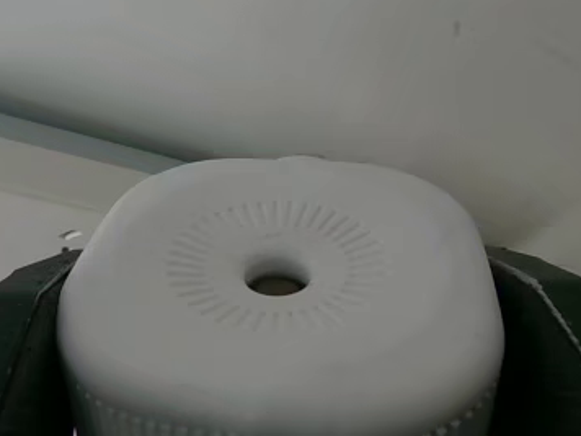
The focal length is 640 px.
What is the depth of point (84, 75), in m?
0.186
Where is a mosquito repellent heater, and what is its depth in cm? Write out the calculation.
Position in the image: (281, 332)
Edges: (69, 375), (496, 375)
Size in pixels = 496 - 69 = 427 px
Physical size ≈ 4.9 cm
Distance = focal length · physical size / size in pixels = 640 · 4.9 / 427 = 7.3 cm
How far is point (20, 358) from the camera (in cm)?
6.8
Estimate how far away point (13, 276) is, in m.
0.087
